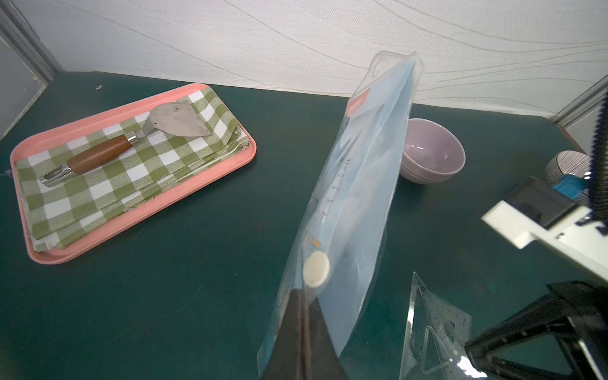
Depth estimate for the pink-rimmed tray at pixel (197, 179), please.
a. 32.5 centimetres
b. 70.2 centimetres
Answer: a.
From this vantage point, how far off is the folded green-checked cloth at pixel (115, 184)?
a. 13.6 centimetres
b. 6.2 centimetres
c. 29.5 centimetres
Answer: c.
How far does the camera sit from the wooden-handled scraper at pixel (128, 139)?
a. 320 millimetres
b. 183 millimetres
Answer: a.
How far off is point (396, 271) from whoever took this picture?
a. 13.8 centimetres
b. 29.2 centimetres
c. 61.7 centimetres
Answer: b.
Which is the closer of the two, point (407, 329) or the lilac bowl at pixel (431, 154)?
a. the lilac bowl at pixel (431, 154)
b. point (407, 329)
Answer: b.
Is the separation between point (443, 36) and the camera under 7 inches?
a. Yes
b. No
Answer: b.
